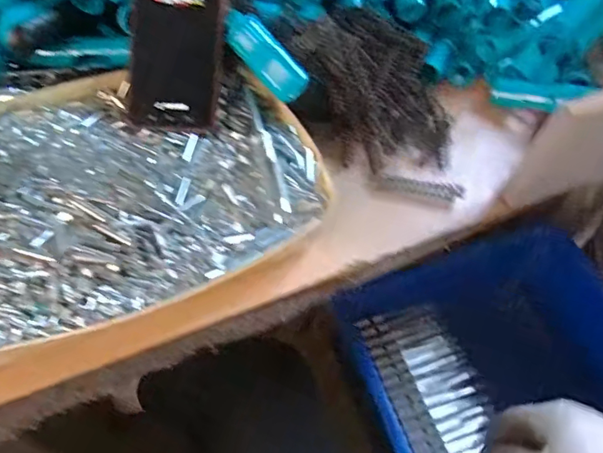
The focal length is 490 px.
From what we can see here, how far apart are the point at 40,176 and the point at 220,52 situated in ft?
0.570

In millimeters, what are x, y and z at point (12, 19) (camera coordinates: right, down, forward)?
(-252, -181, 400)

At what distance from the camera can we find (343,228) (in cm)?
41.7

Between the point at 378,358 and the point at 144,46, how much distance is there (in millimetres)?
445

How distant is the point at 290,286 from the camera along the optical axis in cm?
38.5

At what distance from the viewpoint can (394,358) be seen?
0.621 m

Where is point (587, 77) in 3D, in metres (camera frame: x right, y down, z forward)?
(0.285, -0.150, 0.525)

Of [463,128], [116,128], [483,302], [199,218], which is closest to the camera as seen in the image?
[199,218]

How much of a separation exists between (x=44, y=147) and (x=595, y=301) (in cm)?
61.1

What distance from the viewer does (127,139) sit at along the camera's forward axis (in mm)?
400

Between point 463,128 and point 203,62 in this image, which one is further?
point 463,128

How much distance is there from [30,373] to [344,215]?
0.264 metres

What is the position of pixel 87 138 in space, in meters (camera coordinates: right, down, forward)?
(-0.174, -0.071, 0.383)

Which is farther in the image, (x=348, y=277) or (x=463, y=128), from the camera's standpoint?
(x=463, y=128)

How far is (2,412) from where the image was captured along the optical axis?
0.303 m

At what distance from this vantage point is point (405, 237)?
1.403 feet

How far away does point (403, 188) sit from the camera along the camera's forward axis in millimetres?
463

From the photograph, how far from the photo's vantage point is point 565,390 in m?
0.623

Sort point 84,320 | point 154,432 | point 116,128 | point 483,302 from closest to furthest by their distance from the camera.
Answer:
point 84,320
point 116,128
point 483,302
point 154,432

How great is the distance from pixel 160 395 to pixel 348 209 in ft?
1.802

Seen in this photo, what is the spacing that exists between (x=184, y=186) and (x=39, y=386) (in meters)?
0.171

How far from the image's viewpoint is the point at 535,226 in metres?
0.652

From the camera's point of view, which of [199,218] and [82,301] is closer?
[82,301]
